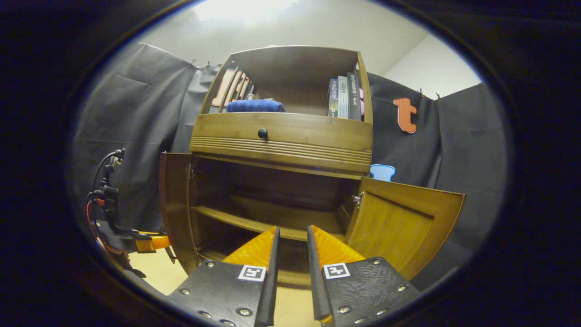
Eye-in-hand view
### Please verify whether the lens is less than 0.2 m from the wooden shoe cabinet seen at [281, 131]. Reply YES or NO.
NO

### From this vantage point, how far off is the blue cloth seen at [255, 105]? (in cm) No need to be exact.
I'd say 39 cm.

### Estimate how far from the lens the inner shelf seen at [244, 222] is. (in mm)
409 mm or so.

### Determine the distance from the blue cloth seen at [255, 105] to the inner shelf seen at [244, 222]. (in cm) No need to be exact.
I'd say 41 cm.

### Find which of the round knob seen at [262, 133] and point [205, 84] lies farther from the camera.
Point [205, 84] is further away.

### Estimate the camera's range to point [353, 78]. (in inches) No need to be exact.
Roughly 18 in.

